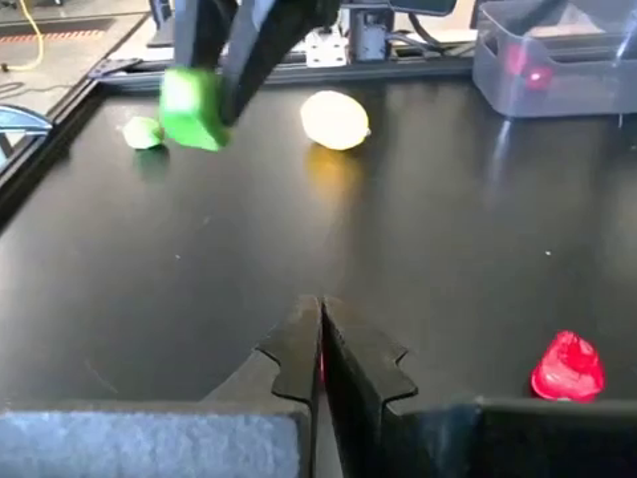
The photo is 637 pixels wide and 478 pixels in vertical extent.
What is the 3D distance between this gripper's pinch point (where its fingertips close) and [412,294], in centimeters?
18.6

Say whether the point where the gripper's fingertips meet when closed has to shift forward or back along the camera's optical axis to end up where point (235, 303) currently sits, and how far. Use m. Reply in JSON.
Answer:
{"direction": "forward", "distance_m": 0.171}

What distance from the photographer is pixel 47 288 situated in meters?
0.294

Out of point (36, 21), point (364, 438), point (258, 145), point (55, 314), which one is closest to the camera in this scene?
point (364, 438)

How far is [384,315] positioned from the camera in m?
0.273

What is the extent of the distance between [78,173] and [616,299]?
455 mm

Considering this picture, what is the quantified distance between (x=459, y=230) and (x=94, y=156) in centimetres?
36.5

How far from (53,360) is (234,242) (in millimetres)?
144

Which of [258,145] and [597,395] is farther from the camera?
[258,145]

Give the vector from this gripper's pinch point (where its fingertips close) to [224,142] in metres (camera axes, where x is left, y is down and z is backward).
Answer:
(0.041, -0.060, -0.069)

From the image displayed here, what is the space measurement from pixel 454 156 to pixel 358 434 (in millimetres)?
375

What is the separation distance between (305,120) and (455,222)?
0.173 metres

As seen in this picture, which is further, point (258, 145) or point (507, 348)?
point (258, 145)

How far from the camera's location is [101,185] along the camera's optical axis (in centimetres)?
39.2

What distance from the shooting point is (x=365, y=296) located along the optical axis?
28.5 cm

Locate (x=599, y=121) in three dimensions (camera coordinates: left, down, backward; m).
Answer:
(-0.282, -0.118, -0.454)

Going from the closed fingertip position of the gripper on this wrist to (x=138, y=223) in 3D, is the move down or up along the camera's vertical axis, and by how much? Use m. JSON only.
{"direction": "up", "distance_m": 0.033}

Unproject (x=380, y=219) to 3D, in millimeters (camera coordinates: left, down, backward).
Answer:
(-48, -15, -343)

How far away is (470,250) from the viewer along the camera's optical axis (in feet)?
1.037

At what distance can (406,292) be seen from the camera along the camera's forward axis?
0.286 m

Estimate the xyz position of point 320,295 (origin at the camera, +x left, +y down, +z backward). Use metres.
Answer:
(-0.001, 0.037, -0.286)

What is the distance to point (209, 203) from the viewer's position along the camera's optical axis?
36.5 cm

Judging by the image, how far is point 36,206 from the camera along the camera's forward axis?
370mm

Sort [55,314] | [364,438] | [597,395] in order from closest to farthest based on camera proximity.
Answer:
[364,438]
[597,395]
[55,314]

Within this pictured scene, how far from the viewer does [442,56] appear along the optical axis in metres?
0.554

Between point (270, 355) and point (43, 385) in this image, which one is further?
point (43, 385)

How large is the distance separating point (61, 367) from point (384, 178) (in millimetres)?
286
